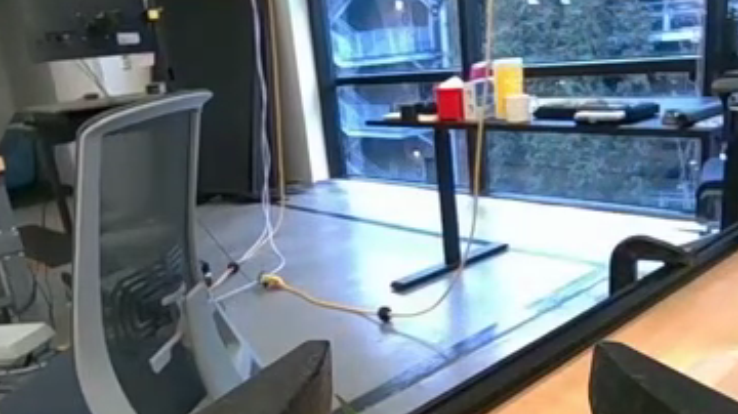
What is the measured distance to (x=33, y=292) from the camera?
2.290 meters

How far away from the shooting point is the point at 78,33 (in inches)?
98.42

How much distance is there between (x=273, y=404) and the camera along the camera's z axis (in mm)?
80

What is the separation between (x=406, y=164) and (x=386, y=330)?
190.4 centimetres

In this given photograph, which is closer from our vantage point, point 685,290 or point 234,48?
point 685,290

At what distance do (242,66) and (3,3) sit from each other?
129.3 cm

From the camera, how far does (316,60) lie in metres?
4.445

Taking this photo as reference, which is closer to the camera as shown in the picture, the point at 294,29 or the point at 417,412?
the point at 417,412

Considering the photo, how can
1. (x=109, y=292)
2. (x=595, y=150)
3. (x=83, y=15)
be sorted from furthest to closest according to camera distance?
(x=595, y=150)
(x=83, y=15)
(x=109, y=292)

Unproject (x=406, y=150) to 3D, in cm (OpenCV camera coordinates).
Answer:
(24.3, -34.7, 419.6)

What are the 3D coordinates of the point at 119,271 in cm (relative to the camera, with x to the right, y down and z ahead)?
(-27.8, 7.3, 75.5)

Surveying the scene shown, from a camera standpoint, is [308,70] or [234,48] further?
[308,70]

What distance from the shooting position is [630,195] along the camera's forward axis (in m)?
3.367

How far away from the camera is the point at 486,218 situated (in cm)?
379.2

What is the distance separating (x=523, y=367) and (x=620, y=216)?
10.589 ft

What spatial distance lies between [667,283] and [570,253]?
258.2 cm

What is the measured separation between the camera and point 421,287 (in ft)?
9.393

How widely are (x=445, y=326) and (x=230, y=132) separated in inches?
76.51

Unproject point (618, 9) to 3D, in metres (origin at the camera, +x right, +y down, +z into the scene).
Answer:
(1.221, -0.964, 3.252)

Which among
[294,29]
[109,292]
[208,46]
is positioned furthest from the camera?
[294,29]

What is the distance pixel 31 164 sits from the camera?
2305 mm

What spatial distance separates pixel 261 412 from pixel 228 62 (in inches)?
153.68

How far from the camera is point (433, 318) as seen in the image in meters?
2.526
